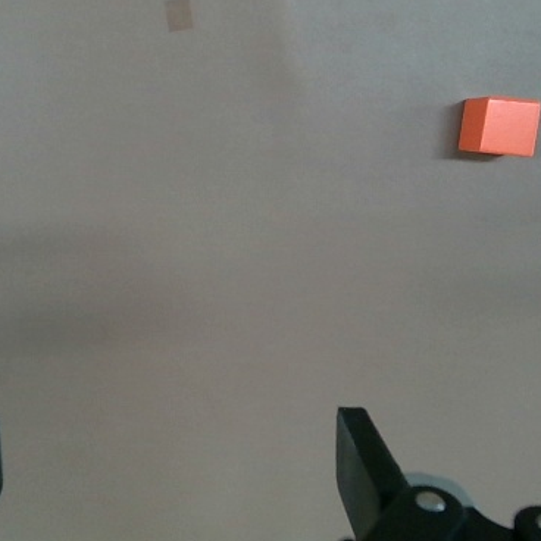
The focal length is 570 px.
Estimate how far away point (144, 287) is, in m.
0.571
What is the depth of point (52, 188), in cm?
56.0
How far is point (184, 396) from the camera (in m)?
0.585
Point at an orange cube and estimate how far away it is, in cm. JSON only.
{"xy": [499, 125], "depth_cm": 50.2}
